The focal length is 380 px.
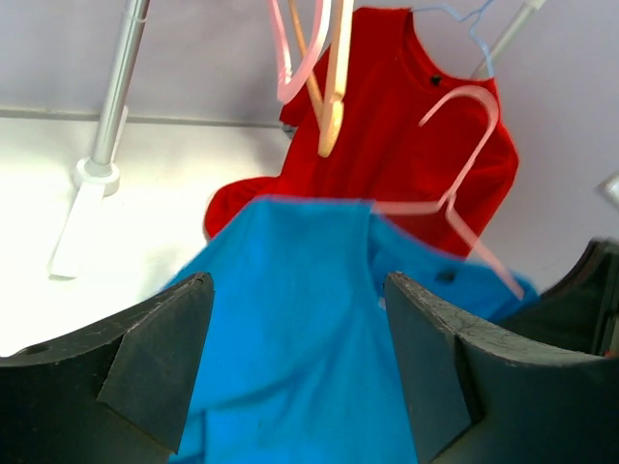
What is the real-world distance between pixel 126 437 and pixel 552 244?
69.5 centimetres

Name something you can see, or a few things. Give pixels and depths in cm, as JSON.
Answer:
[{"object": "red garment", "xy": [397, 126], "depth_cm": 60.4}, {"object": "t-shirt", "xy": [290, 338], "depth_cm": 39.6}]

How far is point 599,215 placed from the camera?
548mm

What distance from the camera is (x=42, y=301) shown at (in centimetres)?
41.1

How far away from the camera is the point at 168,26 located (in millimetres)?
631

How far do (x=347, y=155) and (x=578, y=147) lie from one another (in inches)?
13.69

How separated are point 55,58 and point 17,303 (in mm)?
391

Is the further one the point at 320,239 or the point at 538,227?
the point at 538,227

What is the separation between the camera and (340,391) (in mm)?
380

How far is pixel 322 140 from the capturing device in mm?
348

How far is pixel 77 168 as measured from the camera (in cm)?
52.4

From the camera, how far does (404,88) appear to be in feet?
1.93

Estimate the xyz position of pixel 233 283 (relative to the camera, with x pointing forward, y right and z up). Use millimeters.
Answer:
(401, -83, -49)

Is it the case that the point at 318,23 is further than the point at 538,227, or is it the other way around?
the point at 538,227

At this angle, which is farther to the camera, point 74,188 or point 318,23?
point 74,188

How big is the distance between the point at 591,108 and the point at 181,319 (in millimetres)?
623

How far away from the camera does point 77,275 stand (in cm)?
43.8

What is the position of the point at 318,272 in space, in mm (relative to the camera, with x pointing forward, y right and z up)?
(400, 7, -36)
